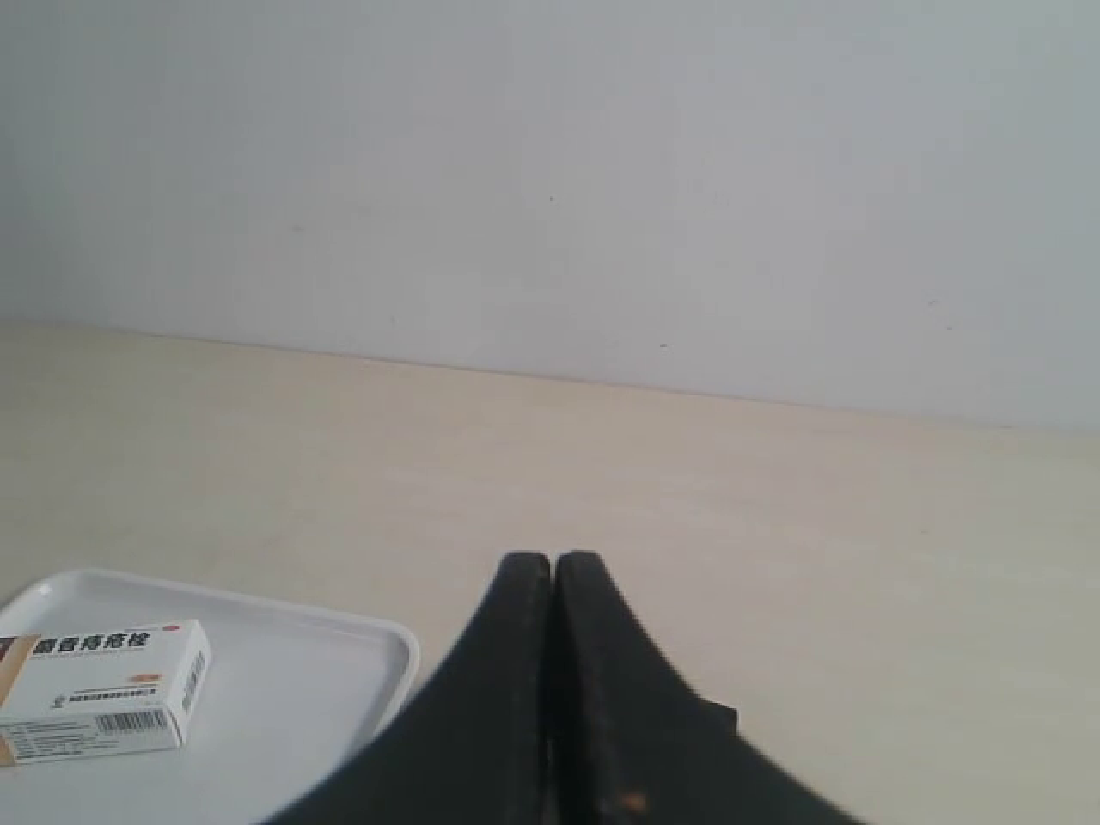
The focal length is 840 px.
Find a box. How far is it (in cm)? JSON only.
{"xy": [103, 690], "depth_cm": 41.5}
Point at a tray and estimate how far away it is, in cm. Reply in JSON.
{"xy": [327, 664], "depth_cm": 47.1}
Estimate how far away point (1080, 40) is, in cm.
50.3
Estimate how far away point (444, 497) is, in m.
0.598
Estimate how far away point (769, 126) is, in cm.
57.5
